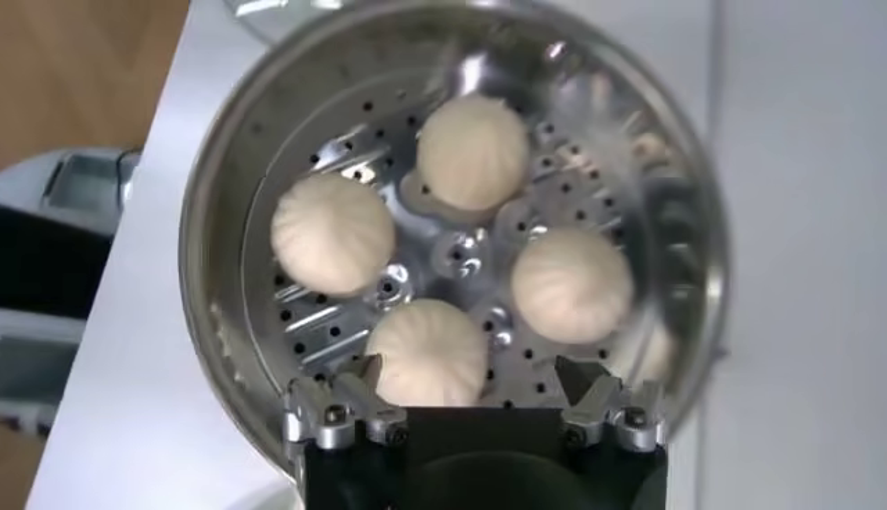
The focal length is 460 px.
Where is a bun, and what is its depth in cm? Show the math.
Position in the image: (471, 151)
Edges: (467, 95), (477, 210)
Size in pixels = sqrt((477 - 467)^2 + (210 - 95)^2) = 115 px
Physical size ≈ 7.3 cm
Depth = focal length * physical size / size in pixels = 460 * 7.3 / 115 = 29.2 cm
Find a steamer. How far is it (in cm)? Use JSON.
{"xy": [208, 194], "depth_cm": 24.3}
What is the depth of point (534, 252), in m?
0.284
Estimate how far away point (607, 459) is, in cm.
14.3
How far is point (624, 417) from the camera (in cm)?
15.5
